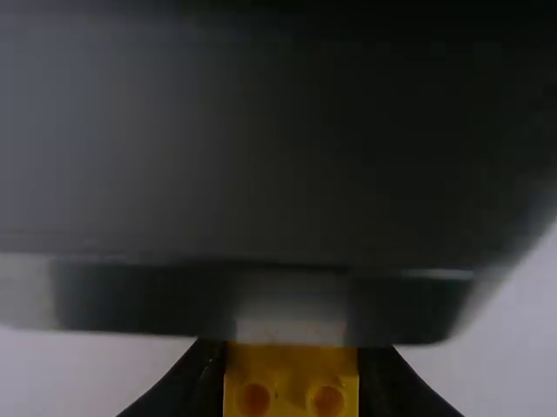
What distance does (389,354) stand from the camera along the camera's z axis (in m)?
0.07

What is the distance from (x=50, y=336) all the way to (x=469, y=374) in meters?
0.17

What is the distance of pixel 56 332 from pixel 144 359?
38 millimetres

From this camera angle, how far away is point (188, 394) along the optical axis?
0.06 metres

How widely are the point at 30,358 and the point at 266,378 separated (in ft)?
0.37

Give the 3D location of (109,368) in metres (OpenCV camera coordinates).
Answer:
(-0.071, 0.063, 0.135)

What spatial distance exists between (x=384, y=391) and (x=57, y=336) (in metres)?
0.14

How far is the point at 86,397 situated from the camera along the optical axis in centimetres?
13.4

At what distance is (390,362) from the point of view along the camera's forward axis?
0.217 ft

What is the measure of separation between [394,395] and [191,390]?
0.115 feet

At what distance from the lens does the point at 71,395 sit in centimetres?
13.4

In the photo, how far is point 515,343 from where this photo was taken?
132 mm

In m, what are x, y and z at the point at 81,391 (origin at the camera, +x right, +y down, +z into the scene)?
(-0.082, 0.072, 0.134)

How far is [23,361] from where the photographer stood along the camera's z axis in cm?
13.6

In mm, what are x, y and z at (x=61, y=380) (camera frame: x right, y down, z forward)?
(-90, 68, 135)

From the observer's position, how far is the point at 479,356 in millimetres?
132

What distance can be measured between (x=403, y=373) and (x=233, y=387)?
1.58 inches

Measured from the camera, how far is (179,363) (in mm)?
65
